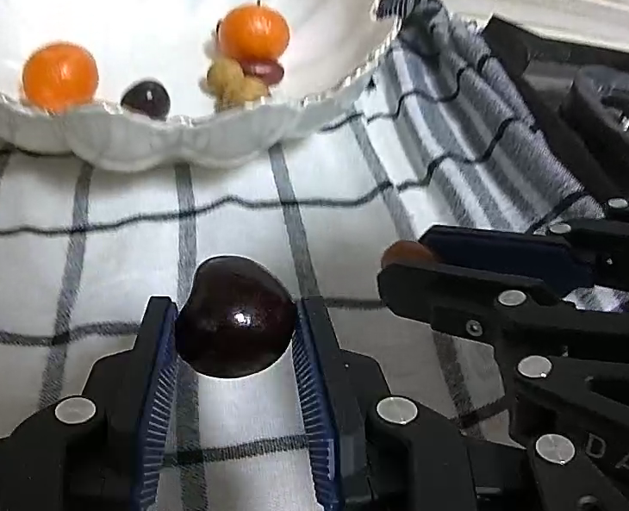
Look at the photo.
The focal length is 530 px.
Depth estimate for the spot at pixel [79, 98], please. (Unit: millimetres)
266
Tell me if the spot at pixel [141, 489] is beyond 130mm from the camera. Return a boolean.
False
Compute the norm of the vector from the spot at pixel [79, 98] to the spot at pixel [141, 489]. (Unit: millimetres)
254
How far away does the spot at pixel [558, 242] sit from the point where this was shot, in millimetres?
145
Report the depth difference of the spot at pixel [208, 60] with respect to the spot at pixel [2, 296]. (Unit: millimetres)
135
